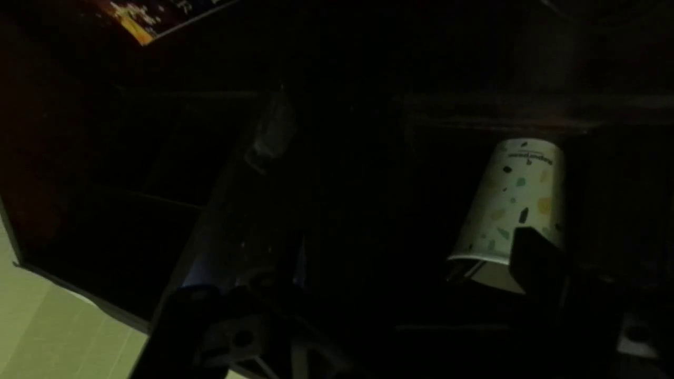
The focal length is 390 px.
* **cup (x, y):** [518, 202]
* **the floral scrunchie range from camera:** no floral scrunchie visible
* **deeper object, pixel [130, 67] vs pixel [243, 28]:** pixel [130, 67]
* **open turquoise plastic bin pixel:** not in frame
